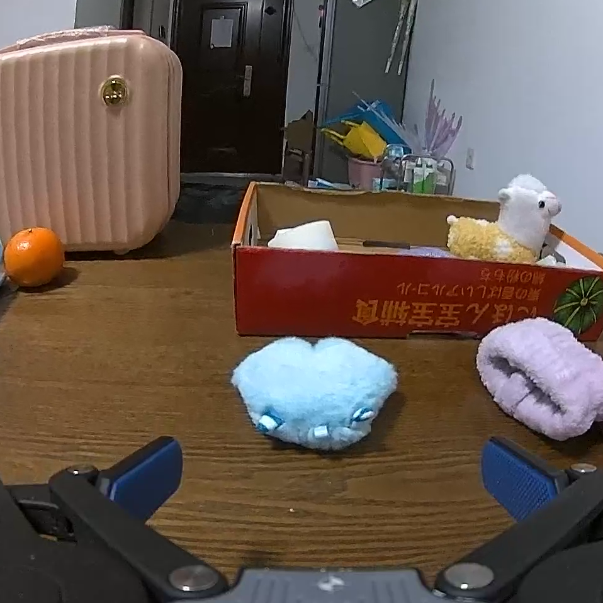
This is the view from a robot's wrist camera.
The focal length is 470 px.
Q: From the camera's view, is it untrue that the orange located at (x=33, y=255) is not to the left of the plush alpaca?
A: yes
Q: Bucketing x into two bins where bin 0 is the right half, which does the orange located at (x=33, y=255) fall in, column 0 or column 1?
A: column 1
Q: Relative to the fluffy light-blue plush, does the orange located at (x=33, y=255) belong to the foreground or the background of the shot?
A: the background
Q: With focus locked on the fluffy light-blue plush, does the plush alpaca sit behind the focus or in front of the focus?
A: behind the focus
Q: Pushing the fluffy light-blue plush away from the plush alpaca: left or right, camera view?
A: left
